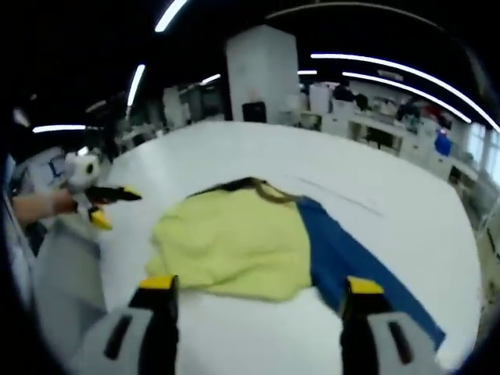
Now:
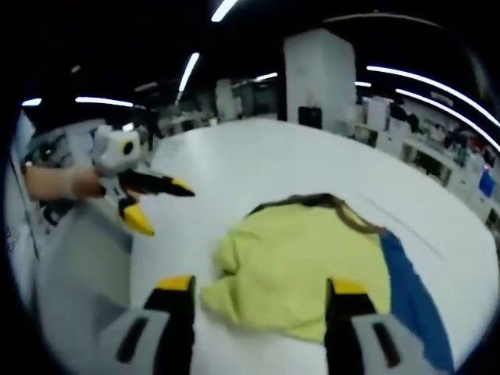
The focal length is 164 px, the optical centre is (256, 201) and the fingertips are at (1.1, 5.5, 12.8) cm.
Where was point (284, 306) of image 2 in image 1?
[208, 269]
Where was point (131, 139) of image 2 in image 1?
[91, 161]
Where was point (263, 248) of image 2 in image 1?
[189, 228]
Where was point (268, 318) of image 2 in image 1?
[193, 278]
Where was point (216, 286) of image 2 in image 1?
[153, 261]
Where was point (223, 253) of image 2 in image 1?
[156, 237]
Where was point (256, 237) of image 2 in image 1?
[180, 220]
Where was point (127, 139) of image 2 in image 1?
[88, 161]
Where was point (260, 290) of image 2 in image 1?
[187, 259]
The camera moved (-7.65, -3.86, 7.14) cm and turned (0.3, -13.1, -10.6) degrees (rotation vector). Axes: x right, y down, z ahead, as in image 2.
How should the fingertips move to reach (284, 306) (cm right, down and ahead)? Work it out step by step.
Same point in image 1: (208, 269)
Lens distortion: too large to triangulate
Estimated depth ≈ 17.6 cm
Right of the camera ≈ 3.5 cm
Down from the camera ≈ 13.4 cm
Offset = (right, down, depth) − fingertips = (3.5, 13.4, 17.6) − (1.1, 5.5, 12.8) = (2.4, 7.9, 4.8) cm
Would the fingertips close on that exact spot? no
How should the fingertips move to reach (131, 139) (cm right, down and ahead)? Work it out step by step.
Same point in image 1: (91, 161)
Lens distortion: too large to triangulate
Estimated depth ≈ 18.7 cm
Right of the camera ≈ -19.5 cm
Down from the camera ≈ -9.7 cm
Offset = (right, down, depth) − fingertips = (-19.5, -9.7, 18.7) − (1.1, 5.5, 12.8) = (-20.6, -15.2, 5.9) cm
Would the fingertips close on that exact spot? no
